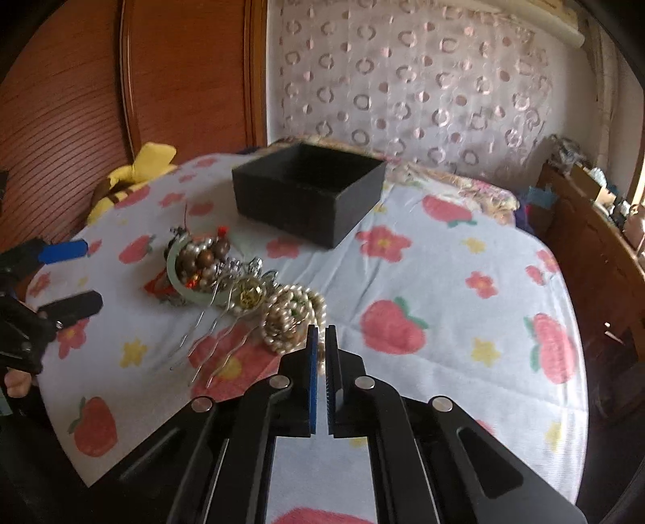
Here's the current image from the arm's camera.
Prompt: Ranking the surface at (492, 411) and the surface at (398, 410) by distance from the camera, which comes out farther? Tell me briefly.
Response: The surface at (492, 411) is more distant.

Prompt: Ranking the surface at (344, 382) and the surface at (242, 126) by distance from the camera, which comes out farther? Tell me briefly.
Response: The surface at (242, 126) is more distant.

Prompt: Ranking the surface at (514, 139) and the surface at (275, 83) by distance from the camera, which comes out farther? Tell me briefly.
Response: The surface at (275, 83) is more distant.

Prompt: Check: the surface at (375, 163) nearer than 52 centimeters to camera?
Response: Yes.

